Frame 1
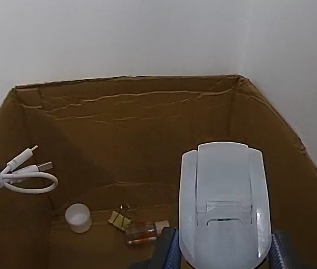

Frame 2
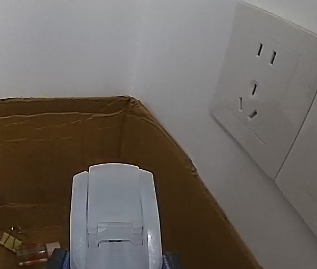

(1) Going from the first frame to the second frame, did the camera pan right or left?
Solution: right
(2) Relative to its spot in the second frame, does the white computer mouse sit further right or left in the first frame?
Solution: right
